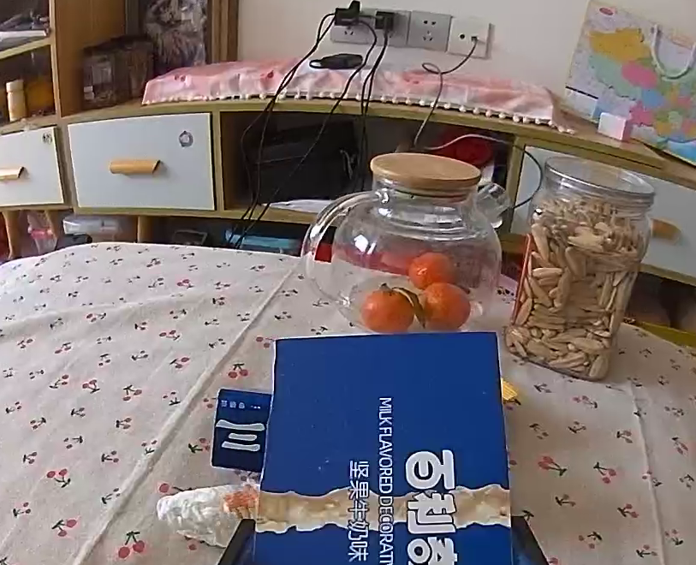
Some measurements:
I'd like to know which is nearer the camera: the spot at pixel <232, 502> or the spot at pixel <270, 350>.
spot at pixel <232, 502>
Between the spot at pixel <80, 243> and the spot at pixel <173, 539>, how far is it? (in cm) A rough figure will do.
109
Along the viewing direction, how far away is the spot at pixel <80, 243>? (in cm) A rough figure will do.
115
What's the as-the-crow-flies distance from the spot at pixel <232, 502> to the spot at pixel <627, 319>? (in cm) A rough figure will do.
82
The spot at pixel <627, 319> is less than 100cm from camera, true?
Yes
How far is the spot at pixel <360, 31> from me, looking through this camera? (in cm) A rough figure will do.
107
How far is the spot at pixel <194, 543> from me, looking through this camera? (in cm) A rough figure will do.
24
